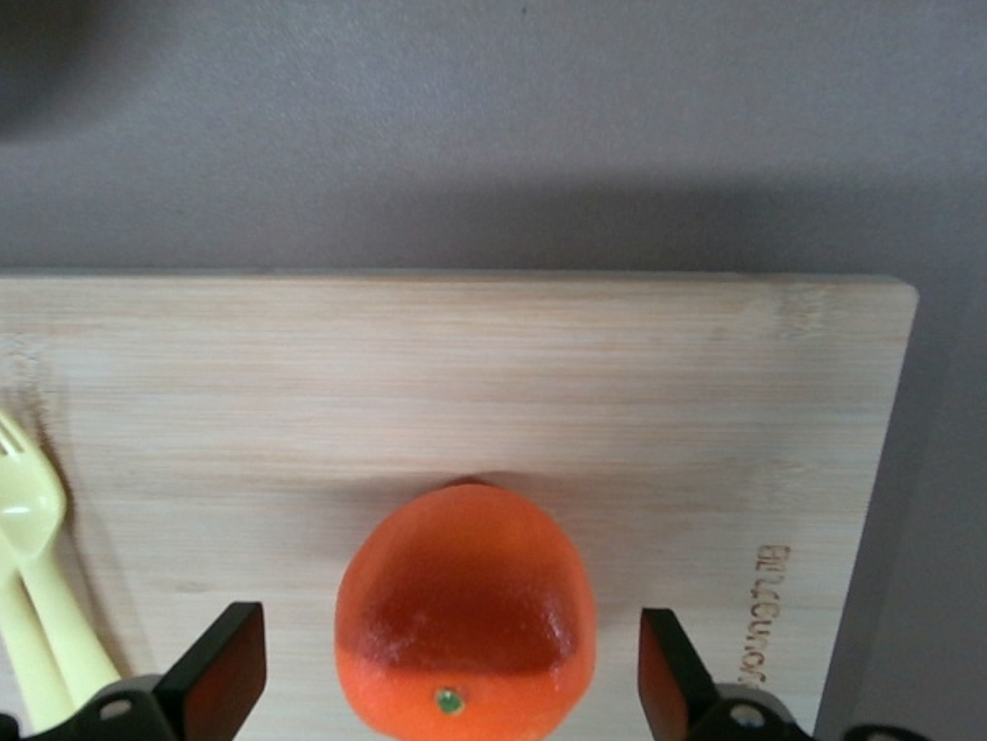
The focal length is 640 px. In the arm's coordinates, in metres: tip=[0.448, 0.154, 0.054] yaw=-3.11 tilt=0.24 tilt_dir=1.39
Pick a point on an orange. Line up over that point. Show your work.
Orange: pixel (463, 616)
Spot straight below the gripper: (452, 642)
Error right in the picture ≈ 0.003 m
Error up in the picture ≈ 0.010 m
Picture right, in the arm's axes = (cos(yaw), sin(yaw)) = (cos(-3.11), sin(-3.11)) = (-1.000, -0.032)
Picture up, in the arm's axes = (-sin(yaw), cos(yaw)) = (0.032, -1.000)
Move = error right * picture right + error up * picture up = 0.003 * (-1.000, -0.032) + 0.010 * (0.032, -1.000) = (-0.003, -0.010) m
Target = tip + move = (0.448, 0.154) + (-0.003, -0.010) = (0.445, 0.144) m
Length of the move = sqrt((-0.003)^2 + (-0.010)^2) = 0.010 m
Lined up to begin with (within 0.02 m)? 0.010 < 0.02, so yes
